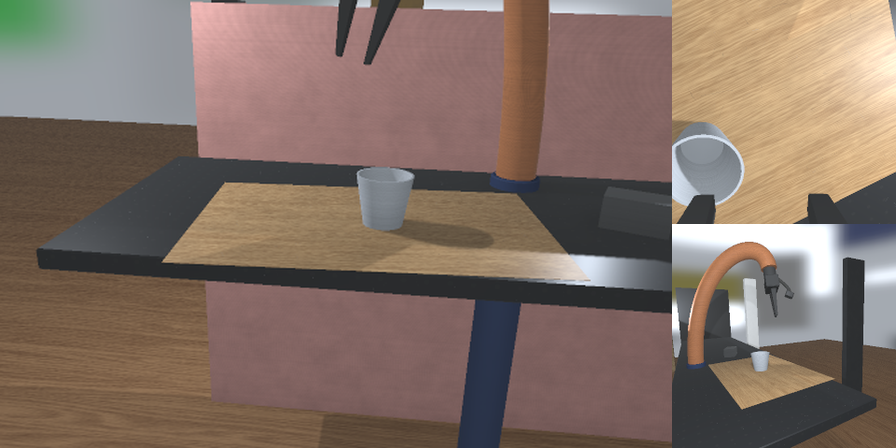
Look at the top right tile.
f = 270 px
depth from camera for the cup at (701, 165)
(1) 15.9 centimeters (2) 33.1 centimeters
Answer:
2
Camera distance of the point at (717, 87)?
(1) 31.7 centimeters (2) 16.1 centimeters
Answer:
1
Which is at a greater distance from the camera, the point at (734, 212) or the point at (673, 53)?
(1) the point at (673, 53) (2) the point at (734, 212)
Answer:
2
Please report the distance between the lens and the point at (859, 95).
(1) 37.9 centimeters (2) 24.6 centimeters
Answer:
1
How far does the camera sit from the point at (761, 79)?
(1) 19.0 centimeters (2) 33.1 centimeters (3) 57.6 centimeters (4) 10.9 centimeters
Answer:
2
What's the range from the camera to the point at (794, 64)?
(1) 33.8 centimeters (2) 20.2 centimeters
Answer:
1
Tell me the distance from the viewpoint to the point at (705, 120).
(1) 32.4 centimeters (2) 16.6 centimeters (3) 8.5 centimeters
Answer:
1
